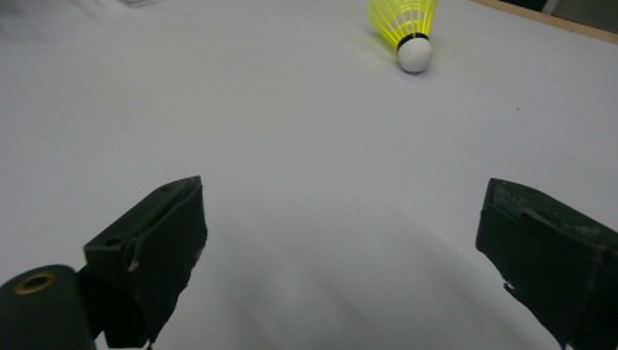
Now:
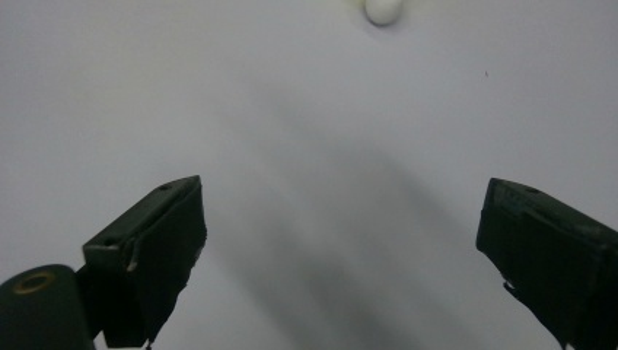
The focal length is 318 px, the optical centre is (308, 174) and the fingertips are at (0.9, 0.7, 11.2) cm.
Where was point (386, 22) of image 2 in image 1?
[418, 70]
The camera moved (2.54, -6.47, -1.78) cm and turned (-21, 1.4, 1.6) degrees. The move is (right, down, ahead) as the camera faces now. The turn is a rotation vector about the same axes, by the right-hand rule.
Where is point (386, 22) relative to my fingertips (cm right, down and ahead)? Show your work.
Same point in image 1: (418, 70)
Lens distortion: small
Without the rotation = (418, 70) rotated by (21, -1.4, -1.6) degrees = (428, -87)
Disparity in y = -87 - 22 = -109 px
Pixels from centre = -87 - 174 = -261 px
Depth = (focal length * move down - pixels from centre * move ahead) / disparity = (318 * (-6.47) - (-261) * (-1.78)) / (-109) = (-2057.46 - 464.58) / (-109) = -2522.04 / (-109) = 23.1 cm
Right of the camera = (x - centre x) * depth / focal length = (386 - 308) * 23.1 / 318 = 5.7 cm
Down from the camera = (y - centre y) * depth / focal length = (22 - 174) * 23.1 / 318 = -11.0 cm
From the fingertips = (right, down, depth) - fingertips = (5.7, -11.0, 23.1) - (0.9, 0.7, 11.2) = (4.8, -11.7, 11.9) cm
If I closed now, would that point be between the fingertips? no
